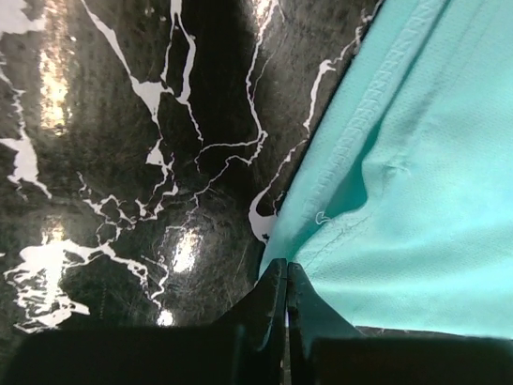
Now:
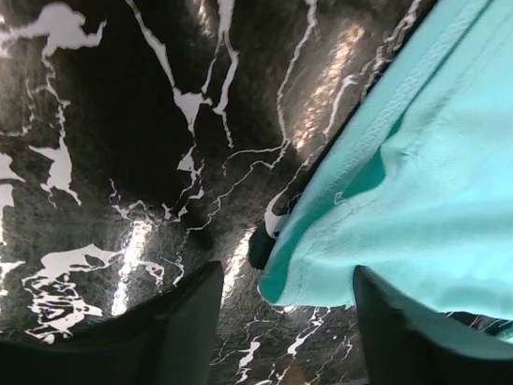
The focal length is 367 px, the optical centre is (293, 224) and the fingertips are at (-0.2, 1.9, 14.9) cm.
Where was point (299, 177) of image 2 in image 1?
[282, 173]
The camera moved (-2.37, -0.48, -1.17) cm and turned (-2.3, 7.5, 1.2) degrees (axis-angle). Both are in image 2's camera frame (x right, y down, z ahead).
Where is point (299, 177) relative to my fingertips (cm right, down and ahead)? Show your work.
Same point in image 1: (282, 173)
Lens distortion: small
With the camera's turn undone = (282, 173) rotated by (2.3, -7.5, -1.2) degrees = (232, 158)
Disparity in x = 232 − 299 = -67 px
Pixels from centre = 232 − 293 = -61 px
Depth = (focal length × move right − pixels from centre × move ahead) ÷ disparity = (367 × (-2.37) − (-61) × (-1.17)) ÷ (-67) = (-869.79 − 71.37) ÷ (-67) = -941.16 ÷ (-67) = 14.0 cm
Right of the camera = (x − centre x) × depth ÷ focal length = (299 − 293) × 14.0 ÷ 367 = 0.2 cm
Down from the camera = (y − centre y) × depth ÷ focal length = (177 − 224) × 14.0 ÷ 367 = -1.8 cm
Offset = (right, down, depth) − fingertips = (0.2, -1.8, 14.0) − (-0.2, 1.9, 14.9) = (0.4, -3.7, -0.9) cm
Between the fingers? no
